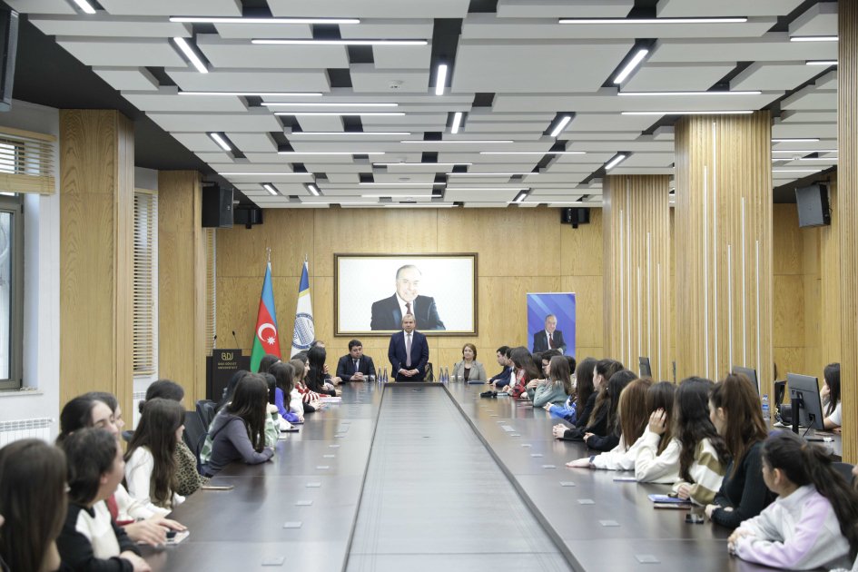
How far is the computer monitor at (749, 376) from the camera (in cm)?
747.7
